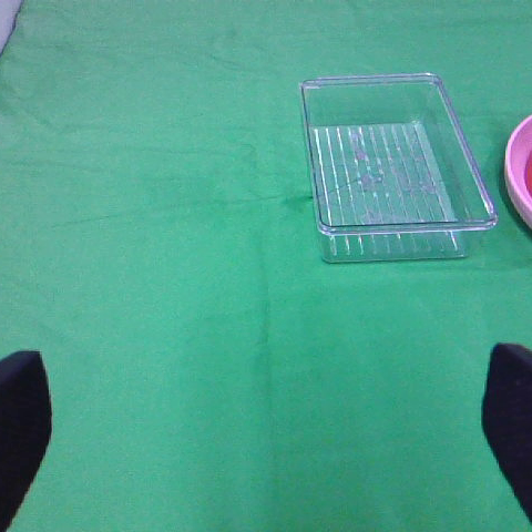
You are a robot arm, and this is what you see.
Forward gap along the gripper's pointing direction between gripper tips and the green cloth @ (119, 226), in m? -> 0.347 m
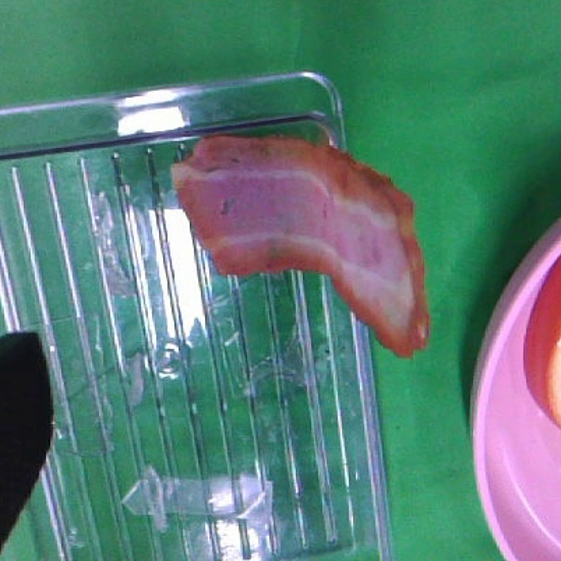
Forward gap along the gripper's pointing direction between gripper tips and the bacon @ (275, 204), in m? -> 0.117 m
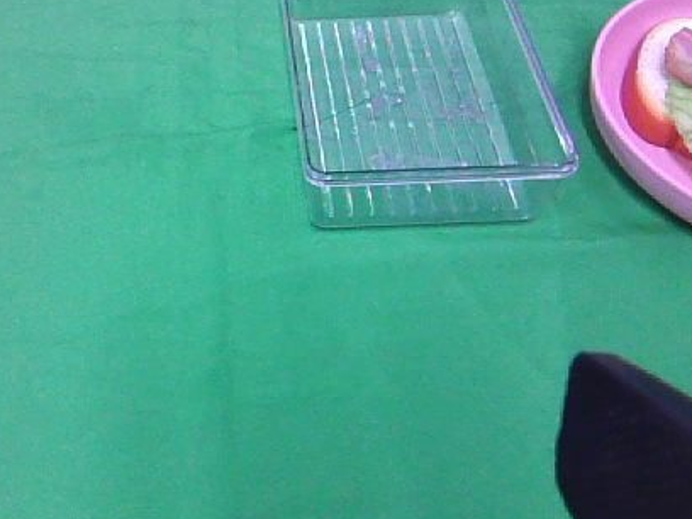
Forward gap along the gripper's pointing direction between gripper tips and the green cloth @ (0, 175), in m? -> 0.346 m
